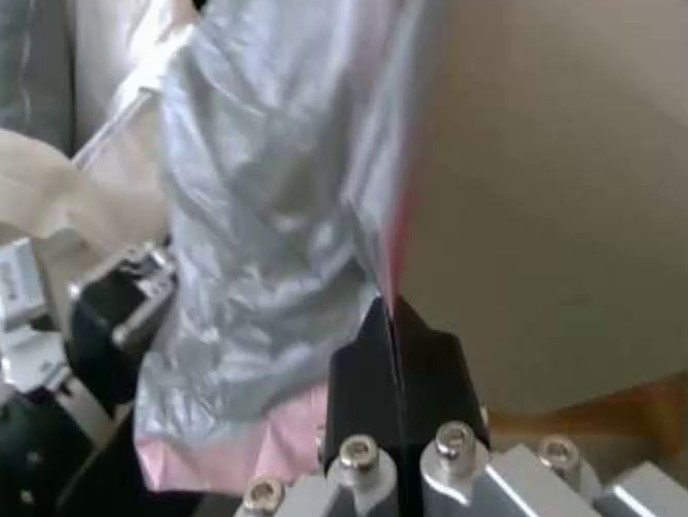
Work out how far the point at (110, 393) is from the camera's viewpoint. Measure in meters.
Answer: 0.279 meters
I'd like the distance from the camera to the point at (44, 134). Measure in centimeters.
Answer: 69.5 centimeters
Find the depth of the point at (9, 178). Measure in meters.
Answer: 0.477 meters
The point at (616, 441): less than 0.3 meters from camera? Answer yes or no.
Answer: No
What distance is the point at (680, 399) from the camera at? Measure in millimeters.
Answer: 497 millimeters
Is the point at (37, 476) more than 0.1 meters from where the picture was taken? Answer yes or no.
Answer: Yes
